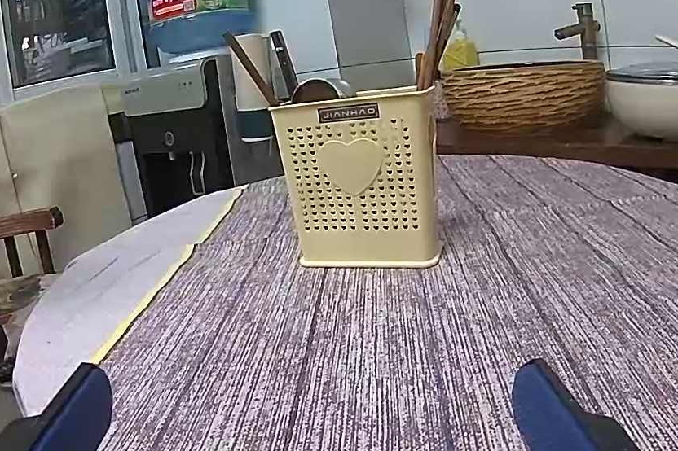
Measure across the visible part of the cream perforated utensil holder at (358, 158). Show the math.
Physical span ≈ 13.2 cm
Opposite edges: (289, 195), (434, 173)
Span in the image = √((434 − 289)² + (195 − 173)²) = 147 px
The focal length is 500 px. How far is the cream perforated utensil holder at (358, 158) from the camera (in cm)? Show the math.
Depth = focal length × physical span ÷ span in the image = 500 × 13.2 ÷ 147 = 44.9 cm
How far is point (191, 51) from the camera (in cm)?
112.3
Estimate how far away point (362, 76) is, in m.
1.223
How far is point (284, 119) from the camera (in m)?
0.432
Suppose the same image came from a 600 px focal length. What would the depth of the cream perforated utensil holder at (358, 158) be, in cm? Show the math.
Depth = focal length × physical span ÷ span in the image = 600 × 13.2 ÷ 147 = 53.9 cm
